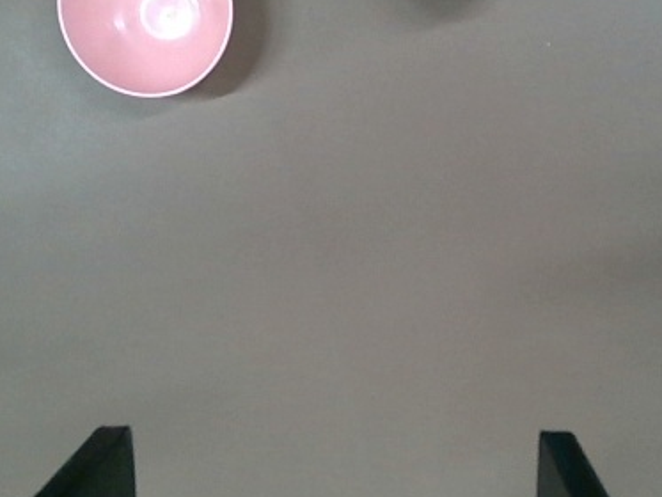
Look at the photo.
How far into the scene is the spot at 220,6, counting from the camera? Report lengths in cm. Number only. 54.0
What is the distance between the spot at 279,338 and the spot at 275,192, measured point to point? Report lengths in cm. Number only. 13.3
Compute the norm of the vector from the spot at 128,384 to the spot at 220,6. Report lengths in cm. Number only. 35.1
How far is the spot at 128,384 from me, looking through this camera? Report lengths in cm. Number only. 65.8
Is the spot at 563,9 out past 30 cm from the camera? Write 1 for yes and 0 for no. 1
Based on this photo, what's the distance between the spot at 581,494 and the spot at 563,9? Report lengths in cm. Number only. 50.9
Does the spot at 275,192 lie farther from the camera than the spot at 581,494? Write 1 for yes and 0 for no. 1
